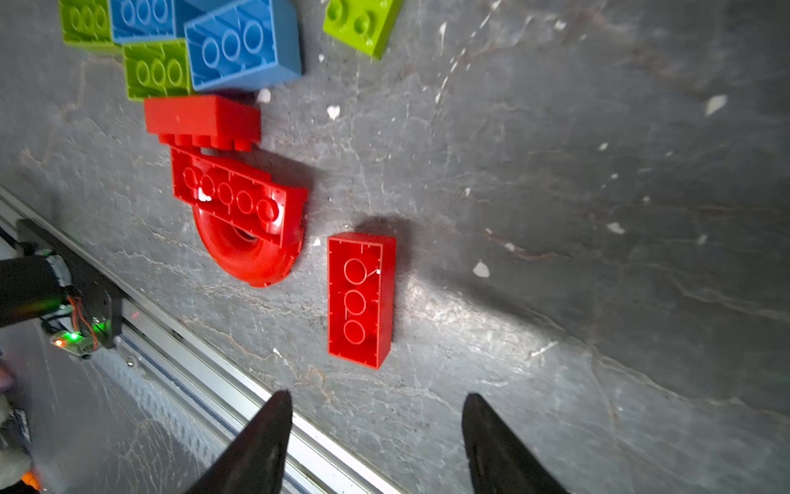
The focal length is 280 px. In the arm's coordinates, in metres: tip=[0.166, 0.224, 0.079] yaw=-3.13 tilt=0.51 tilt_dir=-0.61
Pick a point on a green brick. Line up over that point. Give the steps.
Green brick: at (83, 31)
Going straight down, the gripper lands at: (426, 322)
Error right in the image ≈ -0.254 m
Error up in the image ≈ 0.177 m
Image right, in the arm's axes = (cos(yaw), sin(yaw)) = (cos(-3.13), sin(-3.13)) = (-1.000, -0.012)
Image up, in the arm's axes = (-sin(yaw), cos(yaw)) = (0.012, -1.000)
Move = error right × image right + error up × image up = -0.254 × (-1.000, -0.012) + 0.177 × (0.012, -1.000) = (0.256, -0.174) m
New position = tip + move = (0.166, 0.224) + (0.256, -0.174) = (0.422, 0.050) m
Length of the move = √(0.256² + (-0.174)²) = 0.310 m
Already lined up (within 0.02 m)? 0.310 ≥ 0.02, so no
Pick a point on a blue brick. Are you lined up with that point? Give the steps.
Blue brick: at (242, 40)
Going straight down, the gripper lands at: (426, 322)
Error right in the image ≈ -0.097 m
Error up in the image ≈ 0.142 m
Image right, in the arm's axes = (cos(yaw), sin(yaw)) = (cos(-3.13), sin(-3.13)) = (-1.000, -0.012)
Image up, in the arm's axes = (-sin(yaw), cos(yaw)) = (0.012, -1.000)
Move = error right × image right + error up × image up = -0.097 × (-1.000, -0.012) + 0.142 × (0.012, -1.000) = (0.099, -0.141) m
New position = tip + move = (0.166, 0.224) + (0.099, -0.141) = (0.265, 0.083) m
Length of the move = √(0.099² + (-0.141)²) = 0.172 m
Lined up (within 0.02 m)? 0.172 ≥ 0.02, so no
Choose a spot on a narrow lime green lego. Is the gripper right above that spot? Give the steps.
Narrow lime green lego: at (360, 21)
Going straight down, the gripper lands at: (426, 322)
Error right in the image ≈ -0.031 m
Error up in the image ≈ 0.140 m
Image right, in the arm's axes = (cos(yaw), sin(yaw)) = (cos(-3.13), sin(-3.13)) = (-1.000, -0.012)
Image up, in the arm's axes = (-sin(yaw), cos(yaw)) = (0.012, -1.000)
Move = error right × image right + error up × image up = -0.031 × (-1.000, -0.012) + 0.140 × (0.012, -1.000) = (0.033, -0.140) m
New position = tip + move = (0.166, 0.224) + (0.033, -0.140) = (0.199, 0.084) m
Length of the move = √(0.033² + (-0.140)²) = 0.144 m
Lined up (within 0.02 m)? 0.144 ≥ 0.02, so no
